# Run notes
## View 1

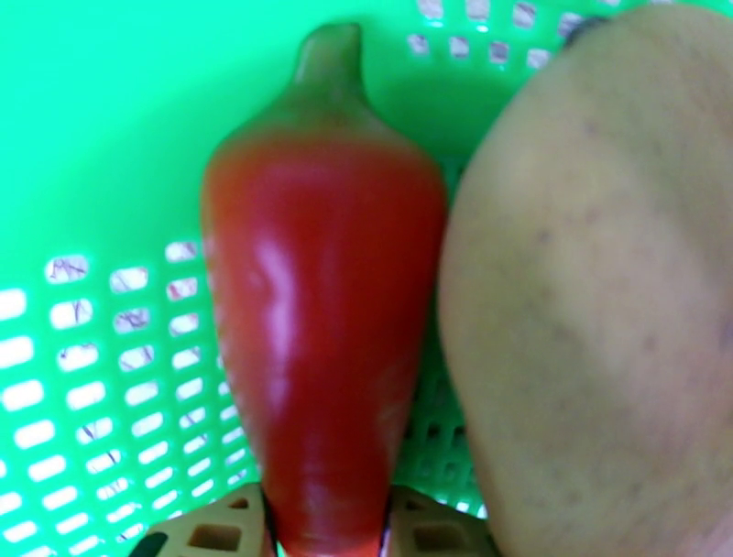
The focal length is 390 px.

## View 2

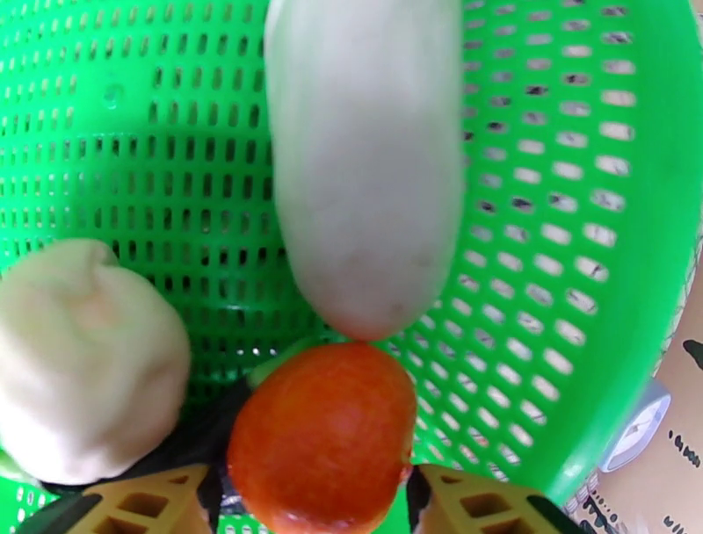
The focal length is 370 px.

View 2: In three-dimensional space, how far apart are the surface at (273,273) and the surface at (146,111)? 3.0 inches
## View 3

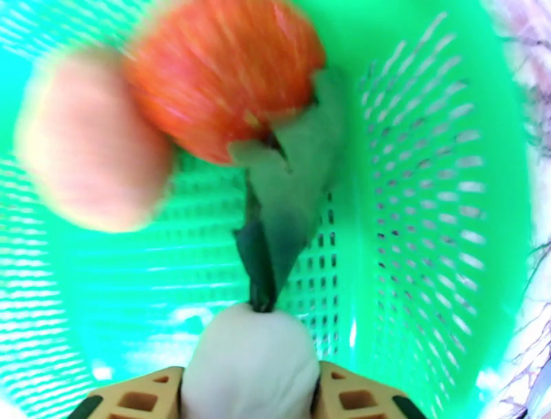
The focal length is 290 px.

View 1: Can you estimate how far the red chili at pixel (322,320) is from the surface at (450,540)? 2.2 inches
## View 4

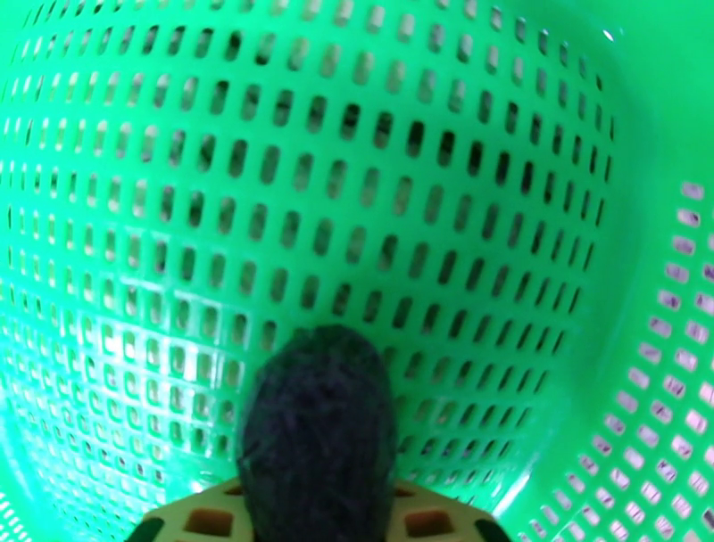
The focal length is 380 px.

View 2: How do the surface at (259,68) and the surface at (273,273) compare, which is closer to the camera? the surface at (259,68)
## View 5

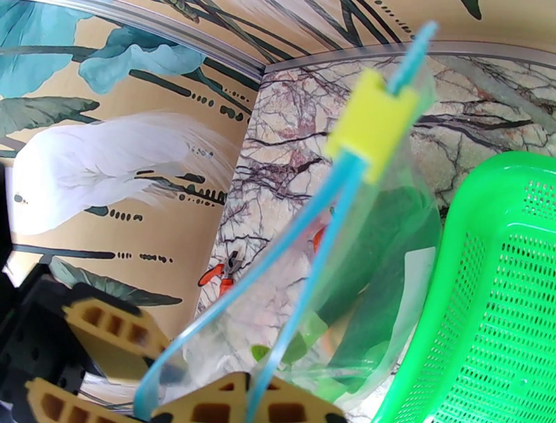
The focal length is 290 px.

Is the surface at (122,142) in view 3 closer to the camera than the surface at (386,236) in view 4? no
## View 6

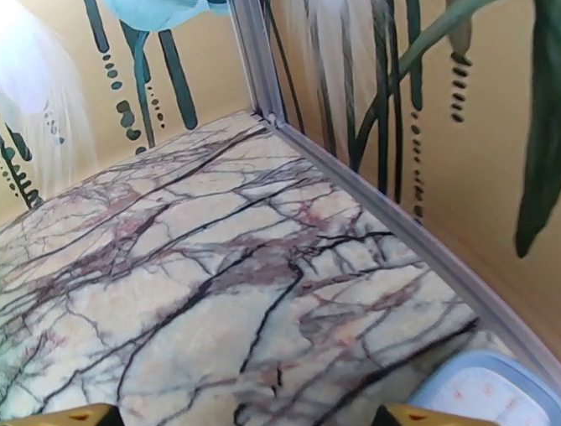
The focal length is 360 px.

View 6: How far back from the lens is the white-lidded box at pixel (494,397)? 5.4 inches
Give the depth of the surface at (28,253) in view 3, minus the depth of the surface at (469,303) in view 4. 2.2 inches
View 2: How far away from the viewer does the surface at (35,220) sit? 4.1 inches
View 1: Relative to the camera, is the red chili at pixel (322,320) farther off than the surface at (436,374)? no
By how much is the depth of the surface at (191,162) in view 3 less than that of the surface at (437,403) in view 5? 2.9 inches
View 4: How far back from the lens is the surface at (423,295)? 3.5 inches
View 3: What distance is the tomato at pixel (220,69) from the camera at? 3.5 inches
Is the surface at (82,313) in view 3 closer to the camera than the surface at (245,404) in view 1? no
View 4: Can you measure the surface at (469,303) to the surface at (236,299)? 2.2 inches
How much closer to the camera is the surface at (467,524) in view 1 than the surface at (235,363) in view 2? 3.4 inches
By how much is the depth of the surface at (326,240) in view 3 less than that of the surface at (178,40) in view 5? 13.0 inches
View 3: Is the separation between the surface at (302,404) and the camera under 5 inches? yes
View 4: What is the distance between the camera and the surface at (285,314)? 3.5 inches
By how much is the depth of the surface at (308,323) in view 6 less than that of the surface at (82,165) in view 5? 9.1 inches
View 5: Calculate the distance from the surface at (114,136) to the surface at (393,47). 19.0 inches
